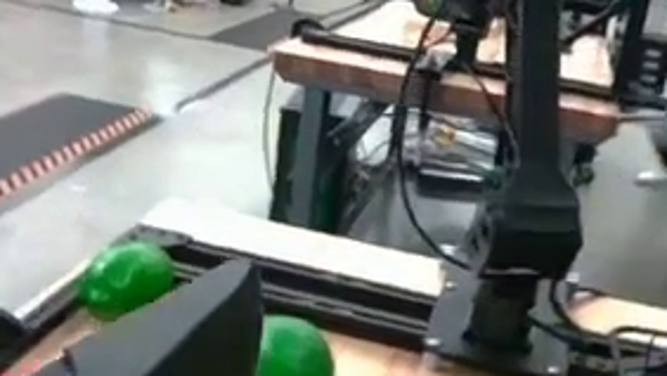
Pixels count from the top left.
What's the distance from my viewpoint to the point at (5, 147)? Approx. 320.3 centimetres
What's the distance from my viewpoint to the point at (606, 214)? Approx. 312.4 centimetres
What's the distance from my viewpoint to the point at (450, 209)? Approx. 271.5 centimetres
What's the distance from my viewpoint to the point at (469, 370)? Approx. 67.3 centimetres
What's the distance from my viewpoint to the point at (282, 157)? Approx. 224.1 centimetres
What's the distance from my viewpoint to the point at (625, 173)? Approx. 362.0 centimetres
